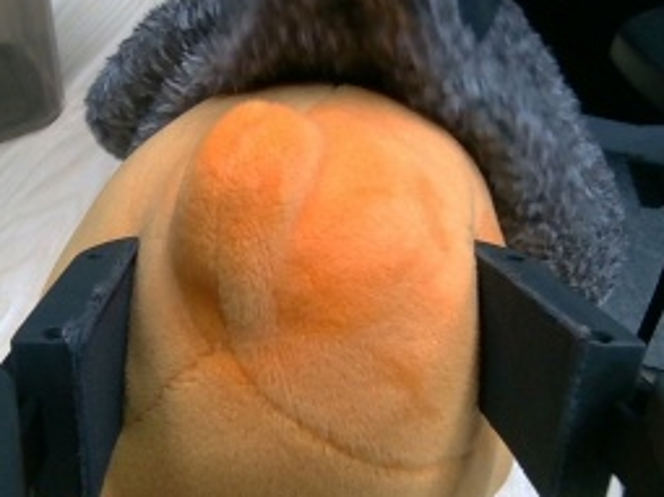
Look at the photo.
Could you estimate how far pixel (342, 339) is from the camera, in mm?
Its depth is about 78 mm.
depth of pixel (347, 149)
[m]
Approximately 0.083 m.
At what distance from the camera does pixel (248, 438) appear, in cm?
It's roughly 7.5 cm from the lens.
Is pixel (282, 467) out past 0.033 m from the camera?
yes
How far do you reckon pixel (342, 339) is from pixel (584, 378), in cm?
The distance is about 2.9 cm.
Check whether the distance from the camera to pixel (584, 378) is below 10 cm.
yes
